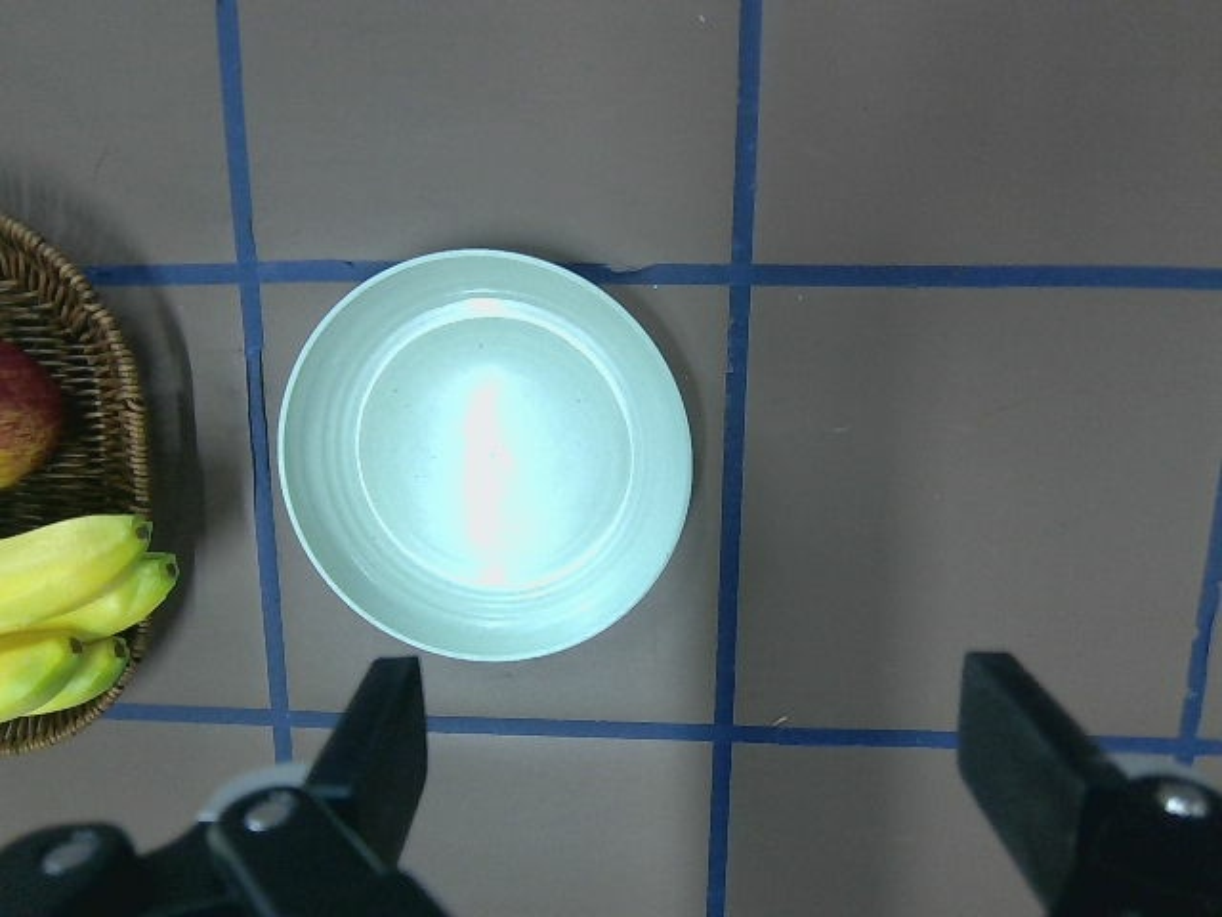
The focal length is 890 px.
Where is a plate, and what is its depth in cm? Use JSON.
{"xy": [485, 438], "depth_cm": 43.4}
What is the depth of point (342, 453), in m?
0.435
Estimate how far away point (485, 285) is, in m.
0.413
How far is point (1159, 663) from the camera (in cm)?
44.6
